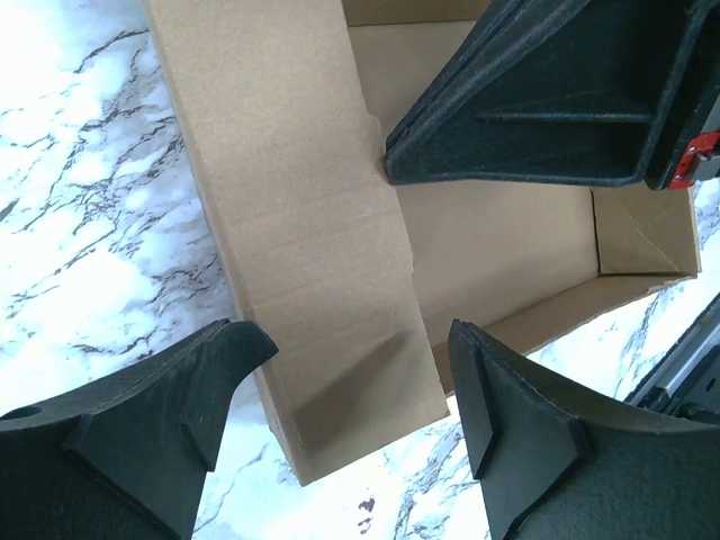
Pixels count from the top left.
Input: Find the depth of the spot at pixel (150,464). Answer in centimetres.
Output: around 9cm
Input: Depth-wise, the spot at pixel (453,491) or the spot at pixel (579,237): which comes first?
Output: the spot at pixel (453,491)
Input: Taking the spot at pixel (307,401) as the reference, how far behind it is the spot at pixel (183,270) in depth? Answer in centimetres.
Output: around 4cm
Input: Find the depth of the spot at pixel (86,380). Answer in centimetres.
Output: around 18cm
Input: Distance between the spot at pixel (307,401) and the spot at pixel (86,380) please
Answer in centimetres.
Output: around 10cm
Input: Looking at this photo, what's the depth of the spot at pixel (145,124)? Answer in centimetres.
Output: around 18cm
